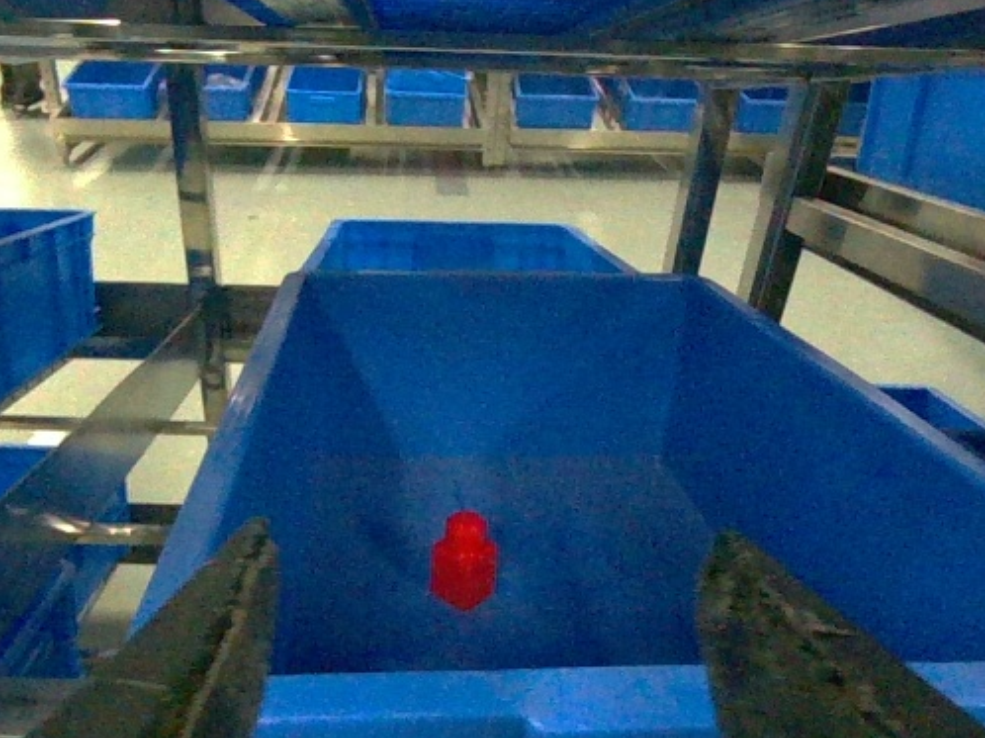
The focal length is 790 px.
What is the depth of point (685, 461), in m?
0.66
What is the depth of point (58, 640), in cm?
92.0
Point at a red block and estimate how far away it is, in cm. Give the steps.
Location: (463, 560)
Opposite edges: (463, 511), (463, 610)
Apparent size = 610 - 511 = 99 px
Real size ≈ 6.5 cm
Distance = focal length × real size / apparent size = 790 × 6.5 / 99 = 51.9 cm
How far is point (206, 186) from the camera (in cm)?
99.2
